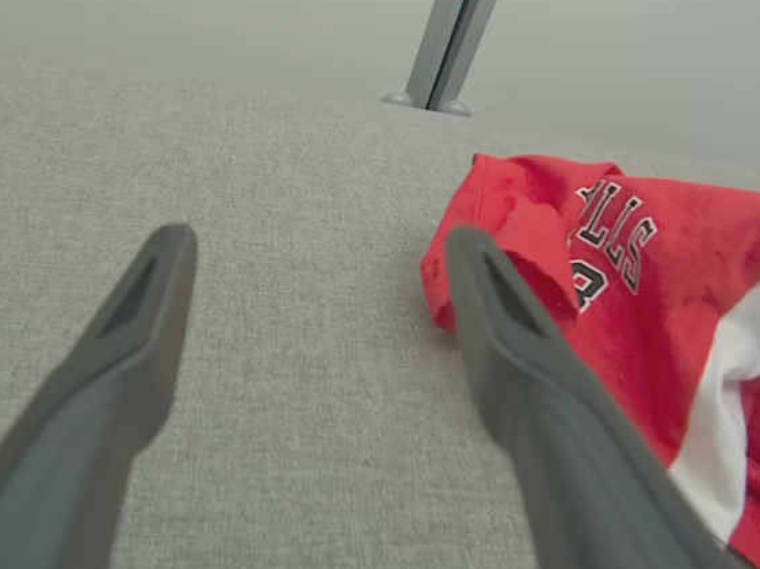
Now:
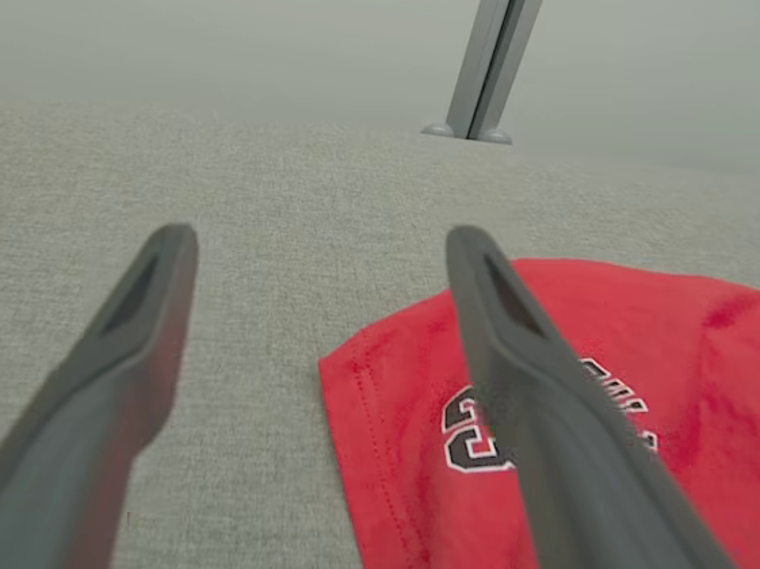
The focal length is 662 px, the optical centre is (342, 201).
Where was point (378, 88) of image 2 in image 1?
[337, 53]
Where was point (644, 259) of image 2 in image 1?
hidden
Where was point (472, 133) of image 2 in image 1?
[431, 103]
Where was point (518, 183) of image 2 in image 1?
[469, 155]
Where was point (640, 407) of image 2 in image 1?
hidden
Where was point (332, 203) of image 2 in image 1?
[274, 168]
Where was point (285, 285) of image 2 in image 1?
[215, 252]
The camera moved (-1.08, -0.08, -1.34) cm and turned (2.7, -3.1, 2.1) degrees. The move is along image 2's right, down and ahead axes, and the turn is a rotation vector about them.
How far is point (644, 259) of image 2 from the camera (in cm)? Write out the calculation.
In image 1: hidden, so can't triangulate
Depth: about 34.0 cm
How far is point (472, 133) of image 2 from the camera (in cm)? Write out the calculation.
In image 1: (431, 103)
Lens distortion: small
Without the rotation = (431, 103) rotated by (-2.7, 3.1, -2.1) degrees = (464, 130)
Shift in x = 464 - 472 = -8 px, too small to triangulate
Depth: about 78.8 cm
